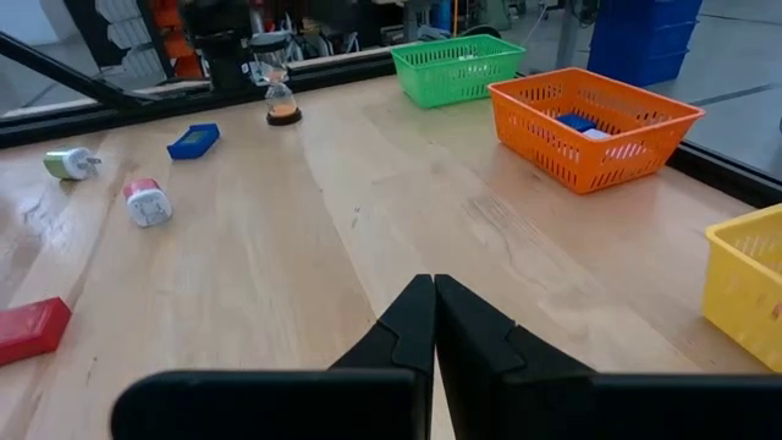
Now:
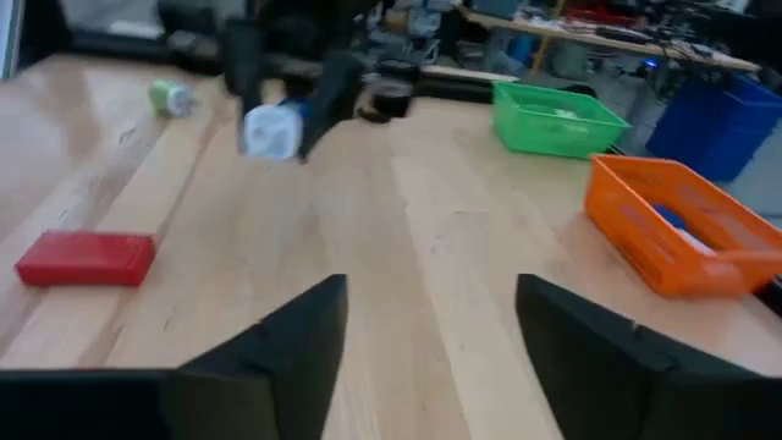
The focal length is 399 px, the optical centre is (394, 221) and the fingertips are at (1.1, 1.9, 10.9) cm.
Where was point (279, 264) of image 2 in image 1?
[200, 284]
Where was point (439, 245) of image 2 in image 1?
[359, 217]
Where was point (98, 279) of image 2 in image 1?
[12, 354]
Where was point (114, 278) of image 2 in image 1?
[27, 349]
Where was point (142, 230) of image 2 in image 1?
[56, 296]
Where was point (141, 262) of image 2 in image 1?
[52, 326]
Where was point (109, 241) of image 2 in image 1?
[18, 315]
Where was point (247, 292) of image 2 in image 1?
[169, 321]
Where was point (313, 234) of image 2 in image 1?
[231, 243]
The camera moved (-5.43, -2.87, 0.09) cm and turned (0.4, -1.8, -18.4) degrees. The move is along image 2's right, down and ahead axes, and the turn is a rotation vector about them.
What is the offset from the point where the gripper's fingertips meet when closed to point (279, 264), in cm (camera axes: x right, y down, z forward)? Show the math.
Match in image 1: (200, 284)
Lens distortion: small
Without the rotation = (200, 284) rotated by (-0.4, 1.8, 18.4) degrees = (205, 224)
Shift in x = 205 - 279 = -74 px
Pixels from centre = 205 - 394 = -189 px
Depth = (focal length * move right - pixels from centre * move ahead) / shift = (399 * (-5.43) - (-189) * 0.09) / (-74) = (-2166.57 - (-17.01)) / (-74) = -2149.56 / (-74) = 29.0 cm
Right of the camera = (x - centre x) * depth / focal length = (279 - 394) * 29.0 / 399 = -8.4 cm
Down from the camera = (y - centre y) * depth / focal length = (264 - 221) * 29.0 / 399 = 3.1 cm
Offset = (right, down, depth) - fingertips = (-8.4, 3.1, 29.0) - (1.1, 1.9, 10.9) = (-9.5, 1.2, 18.1) cm
Would closing now pinch that exact spot? no
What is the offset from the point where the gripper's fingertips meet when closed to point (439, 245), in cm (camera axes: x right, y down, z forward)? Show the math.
Match in image 1: (359, 217)
Lens distortion: small
Without the rotation = (359, 217) rotated by (-0.4, 1.8, 18.4) degrees = (374, 211)
Shift in x = 374 - 439 = -65 px
Pixels from centre = 374 - 394 = -20 px
Depth = (focal length * move right - pixels from centre * move ahead) / shift = (399 * (-5.43) - (-20) * 0.09) / (-65) = (-2166.57 - (-1.8)) / (-65) = -2164.77 / (-65) = 33.3 cm
Right of the camera = (x - centre x) * depth / focal length = (439 - 394) * 33.3 / 399 = 3.8 cm
Down from the camera = (y - centre y) * depth / focal length = (245 - 221) * 33.3 / 399 = 2.0 cm
Offset = (right, down, depth) - fingertips = (3.8, 2.0, 33.3) - (1.1, 1.9, 10.9) = (2.7, 0.1, 22.4) cm
Would closing now pinch that exact spot? no
